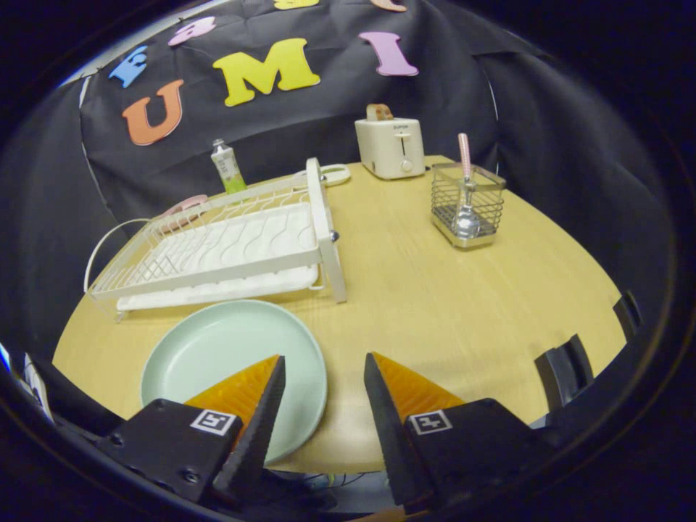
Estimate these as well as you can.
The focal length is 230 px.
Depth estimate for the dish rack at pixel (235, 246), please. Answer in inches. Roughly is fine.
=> 14 in.
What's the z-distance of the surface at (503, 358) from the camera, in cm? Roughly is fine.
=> 15 cm.
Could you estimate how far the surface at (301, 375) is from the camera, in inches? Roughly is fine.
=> 7 in.
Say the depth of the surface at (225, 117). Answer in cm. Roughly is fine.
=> 58 cm.
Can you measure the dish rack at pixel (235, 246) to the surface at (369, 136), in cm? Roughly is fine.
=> 42 cm.
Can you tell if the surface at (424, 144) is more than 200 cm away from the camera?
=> No.
